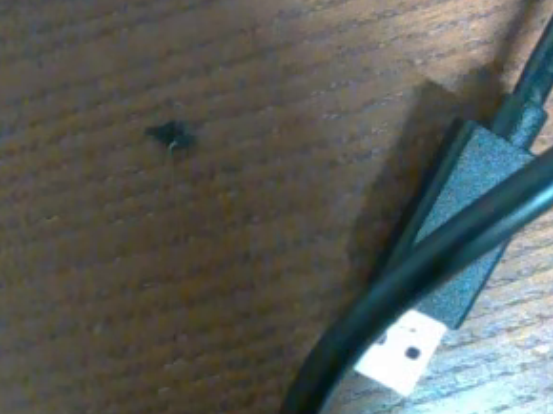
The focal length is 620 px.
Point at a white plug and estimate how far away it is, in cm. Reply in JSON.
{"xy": [391, 363], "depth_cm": 9.1}
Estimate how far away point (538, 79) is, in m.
0.09
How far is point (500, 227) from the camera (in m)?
0.07
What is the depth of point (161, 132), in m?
0.09
